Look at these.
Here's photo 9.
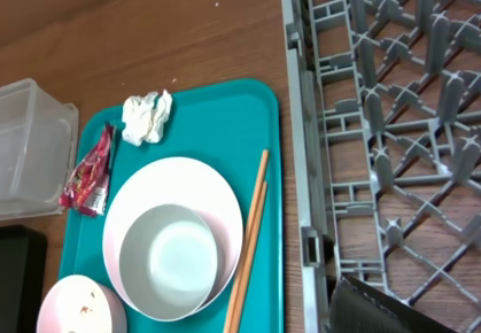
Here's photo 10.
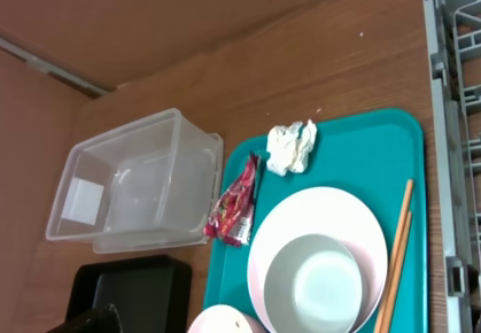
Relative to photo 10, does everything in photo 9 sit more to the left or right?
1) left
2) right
1
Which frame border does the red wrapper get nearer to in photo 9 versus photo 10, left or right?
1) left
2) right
1
